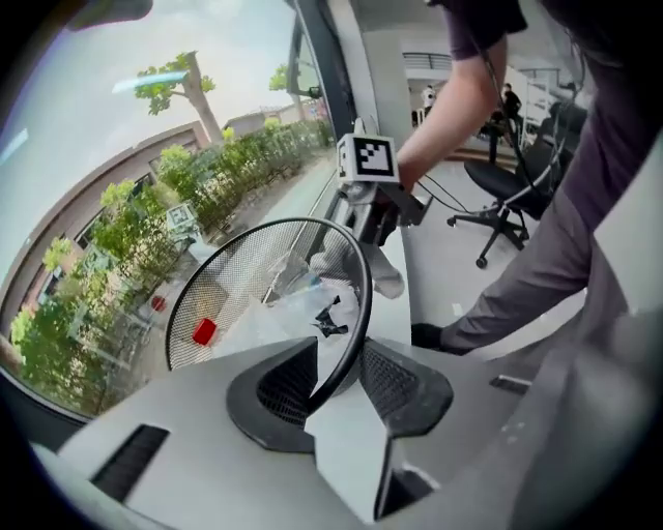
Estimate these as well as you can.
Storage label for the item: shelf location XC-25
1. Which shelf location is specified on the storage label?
The specified shelf location is XC-25.
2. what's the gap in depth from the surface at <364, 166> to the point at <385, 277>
60 millimetres
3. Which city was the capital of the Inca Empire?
The capital of the Inca Empire was Cusco.
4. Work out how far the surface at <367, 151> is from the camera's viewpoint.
168 millimetres
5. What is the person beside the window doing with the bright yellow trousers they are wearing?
The trousers are dark grey, not yellow.
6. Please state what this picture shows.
A wide-angle view shows a gripper holding the rim of a mesh bin beside a large window, with a person standing close by.
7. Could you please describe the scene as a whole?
The scene is an indoor space beside a large window, through which green shrubs, a tree and a building can be seen. A mesh bin containing a clear plastic bag is near the gripper's jaws, and a person reaches towards a device bearing a black-and-white square marker. An office chair stands on the pale floor in the background.
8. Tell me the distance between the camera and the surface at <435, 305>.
659 millimetres
